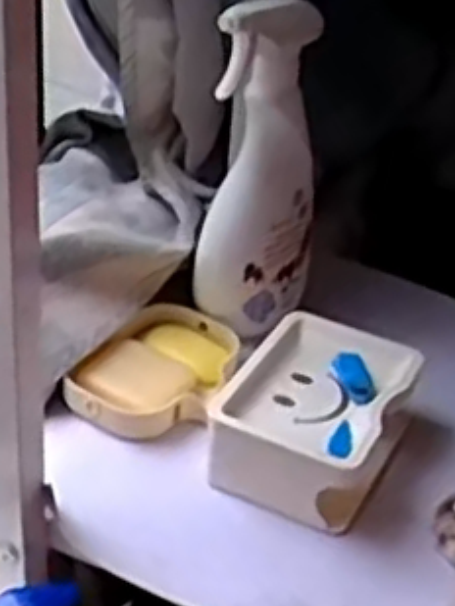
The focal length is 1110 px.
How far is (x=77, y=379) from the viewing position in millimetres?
750

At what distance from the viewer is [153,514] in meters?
0.681

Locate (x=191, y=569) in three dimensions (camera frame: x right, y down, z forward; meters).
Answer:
(-0.021, 0.151, 0.638)

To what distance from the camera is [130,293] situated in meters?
0.812

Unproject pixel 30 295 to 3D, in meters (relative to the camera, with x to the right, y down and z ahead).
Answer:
(-0.103, -0.004, 0.578)

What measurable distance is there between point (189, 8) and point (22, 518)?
0.364 meters

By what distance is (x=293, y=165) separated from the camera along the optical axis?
0.782 metres

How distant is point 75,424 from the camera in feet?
2.406

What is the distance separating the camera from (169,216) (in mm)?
837

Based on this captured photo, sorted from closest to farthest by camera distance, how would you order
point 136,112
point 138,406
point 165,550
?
point 165,550 → point 138,406 → point 136,112

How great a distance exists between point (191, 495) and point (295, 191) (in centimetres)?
23.2

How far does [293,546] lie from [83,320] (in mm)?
213

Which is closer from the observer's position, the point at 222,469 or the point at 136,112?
the point at 222,469

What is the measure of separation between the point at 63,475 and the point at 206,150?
299mm

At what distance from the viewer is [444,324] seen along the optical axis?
89.5cm

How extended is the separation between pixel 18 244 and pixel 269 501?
23.9 cm

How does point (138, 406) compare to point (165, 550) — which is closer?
point (165, 550)

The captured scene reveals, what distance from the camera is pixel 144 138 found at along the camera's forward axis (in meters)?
0.902

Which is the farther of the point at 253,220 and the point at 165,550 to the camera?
the point at 253,220

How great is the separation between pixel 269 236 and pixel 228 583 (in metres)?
0.265

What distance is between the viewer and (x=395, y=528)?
692 mm

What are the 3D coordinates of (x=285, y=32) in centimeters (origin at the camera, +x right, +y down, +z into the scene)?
(3.7, -17.6, 72.0)

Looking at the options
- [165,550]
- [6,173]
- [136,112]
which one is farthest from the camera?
[136,112]
